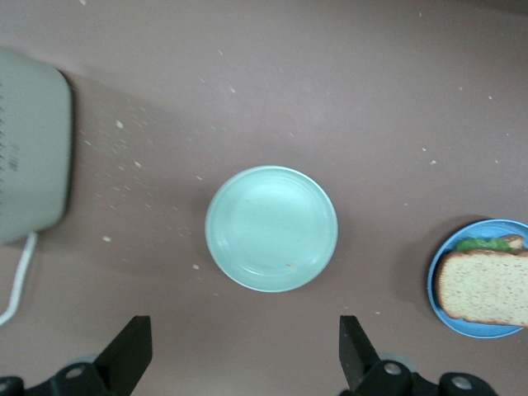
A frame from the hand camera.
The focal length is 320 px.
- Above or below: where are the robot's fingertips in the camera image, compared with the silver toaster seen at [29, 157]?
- below
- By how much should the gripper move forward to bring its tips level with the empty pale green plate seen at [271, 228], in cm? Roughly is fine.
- 34 cm
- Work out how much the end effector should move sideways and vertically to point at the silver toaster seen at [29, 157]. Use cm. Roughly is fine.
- left: 29 cm and up: 10 cm
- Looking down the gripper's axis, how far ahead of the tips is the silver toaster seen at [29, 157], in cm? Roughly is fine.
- 24 cm
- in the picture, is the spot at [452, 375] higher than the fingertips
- no
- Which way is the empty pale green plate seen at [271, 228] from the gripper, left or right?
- right
